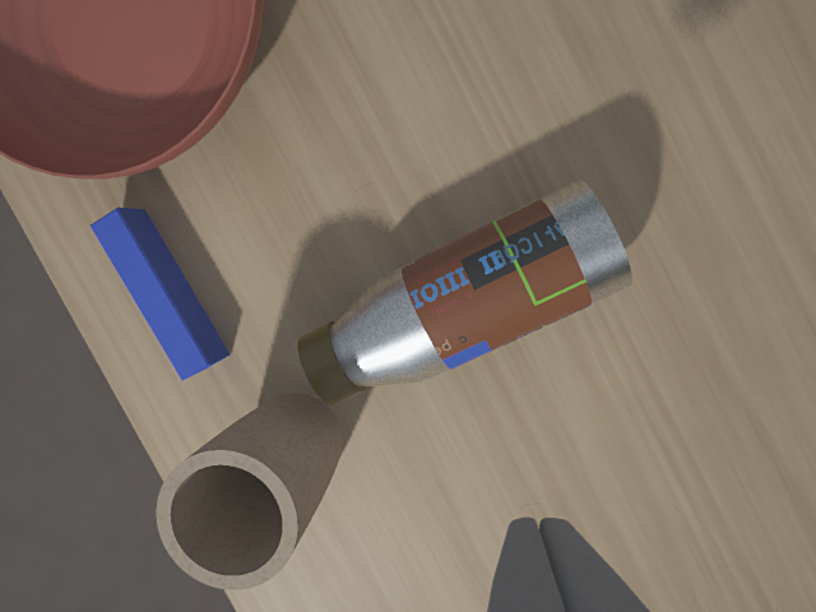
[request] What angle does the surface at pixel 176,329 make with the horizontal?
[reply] 1°
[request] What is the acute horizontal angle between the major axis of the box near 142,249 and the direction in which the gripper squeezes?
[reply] 60°
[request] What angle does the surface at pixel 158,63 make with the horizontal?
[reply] 0°
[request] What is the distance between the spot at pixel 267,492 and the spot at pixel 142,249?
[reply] 4.4 inches
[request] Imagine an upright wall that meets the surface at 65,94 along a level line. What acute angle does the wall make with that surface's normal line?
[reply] 23°
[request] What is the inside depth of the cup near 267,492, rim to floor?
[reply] 2.6 inches
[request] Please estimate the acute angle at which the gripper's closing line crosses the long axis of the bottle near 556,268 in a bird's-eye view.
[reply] 27°
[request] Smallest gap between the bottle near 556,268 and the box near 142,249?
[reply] 1.6 inches
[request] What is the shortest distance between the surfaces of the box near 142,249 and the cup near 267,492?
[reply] 1.0 inches
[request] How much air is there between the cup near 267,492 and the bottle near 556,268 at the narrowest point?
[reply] 0.4 inches
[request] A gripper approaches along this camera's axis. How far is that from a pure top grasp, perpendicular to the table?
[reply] 10°
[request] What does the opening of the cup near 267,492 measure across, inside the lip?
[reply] 1.4 inches
